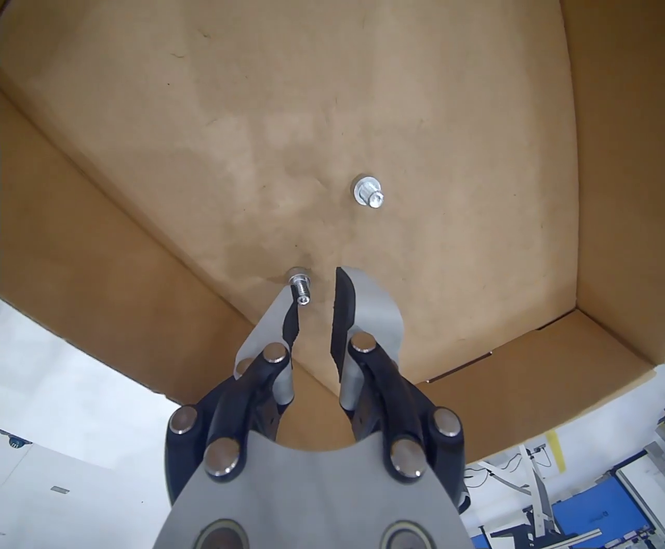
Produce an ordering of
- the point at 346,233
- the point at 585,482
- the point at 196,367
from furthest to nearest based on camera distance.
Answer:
the point at 585,482
the point at 346,233
the point at 196,367

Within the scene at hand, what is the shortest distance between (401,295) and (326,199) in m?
0.084

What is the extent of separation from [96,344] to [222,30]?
12.1cm

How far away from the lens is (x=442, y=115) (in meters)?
0.109

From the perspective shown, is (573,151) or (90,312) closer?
(90,312)

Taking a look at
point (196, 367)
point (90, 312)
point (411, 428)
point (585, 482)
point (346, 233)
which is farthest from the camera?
point (585, 482)

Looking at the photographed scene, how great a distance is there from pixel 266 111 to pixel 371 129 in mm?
46

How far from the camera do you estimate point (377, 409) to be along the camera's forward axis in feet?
0.234

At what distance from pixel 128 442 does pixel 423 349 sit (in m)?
0.290

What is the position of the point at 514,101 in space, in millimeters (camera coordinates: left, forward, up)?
(-88, 108, 82)

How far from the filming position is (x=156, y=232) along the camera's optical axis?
4.87 inches

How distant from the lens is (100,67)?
85 mm

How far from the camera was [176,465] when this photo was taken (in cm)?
6.0

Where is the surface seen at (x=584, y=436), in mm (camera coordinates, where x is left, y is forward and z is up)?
(-2449, 2170, -1491)

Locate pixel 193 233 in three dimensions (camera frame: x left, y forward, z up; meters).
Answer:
(0.068, 0.127, 0.022)

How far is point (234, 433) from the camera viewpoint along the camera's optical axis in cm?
6.2

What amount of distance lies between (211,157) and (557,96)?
0.166 m

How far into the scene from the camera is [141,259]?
11.5 cm

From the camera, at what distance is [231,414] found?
2.61 inches

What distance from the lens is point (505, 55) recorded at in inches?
3.81

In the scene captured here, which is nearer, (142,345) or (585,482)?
(142,345)

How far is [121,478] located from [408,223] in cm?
40.9

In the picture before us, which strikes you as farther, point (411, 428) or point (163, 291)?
point (163, 291)
